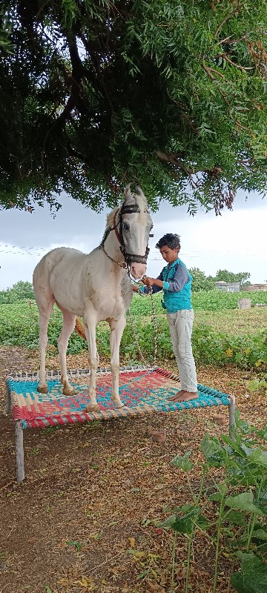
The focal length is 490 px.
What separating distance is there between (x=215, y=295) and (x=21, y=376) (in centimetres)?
1749

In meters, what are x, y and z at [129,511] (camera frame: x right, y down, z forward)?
(-0.03, 1.47, 3.35)

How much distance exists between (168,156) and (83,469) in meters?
2.62

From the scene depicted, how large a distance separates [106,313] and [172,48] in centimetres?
237

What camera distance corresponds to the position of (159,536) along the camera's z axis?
3.01 metres

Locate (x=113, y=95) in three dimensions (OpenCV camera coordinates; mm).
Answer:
(-137, -1403, 3416)

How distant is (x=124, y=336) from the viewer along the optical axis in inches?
379

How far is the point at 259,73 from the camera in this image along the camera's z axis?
285 cm

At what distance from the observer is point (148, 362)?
8.59 m

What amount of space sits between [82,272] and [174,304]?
90 cm

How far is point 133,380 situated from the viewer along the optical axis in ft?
19.1

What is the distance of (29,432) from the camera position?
5.25 m

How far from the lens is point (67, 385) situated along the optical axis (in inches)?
208

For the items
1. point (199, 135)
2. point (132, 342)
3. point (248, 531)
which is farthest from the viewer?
point (132, 342)

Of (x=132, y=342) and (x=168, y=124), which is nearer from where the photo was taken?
(x=168, y=124)

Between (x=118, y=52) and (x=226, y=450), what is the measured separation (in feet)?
7.93

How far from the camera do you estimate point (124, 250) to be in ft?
12.6

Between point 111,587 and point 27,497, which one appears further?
point 27,497

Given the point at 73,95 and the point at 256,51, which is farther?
the point at 73,95

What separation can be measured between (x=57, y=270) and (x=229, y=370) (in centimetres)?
385

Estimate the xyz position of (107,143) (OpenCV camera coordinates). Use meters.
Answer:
(-0.19, -1.12, 3.58)

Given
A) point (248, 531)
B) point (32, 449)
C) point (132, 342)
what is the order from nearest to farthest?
point (248, 531) → point (32, 449) → point (132, 342)

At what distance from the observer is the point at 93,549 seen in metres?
2.92
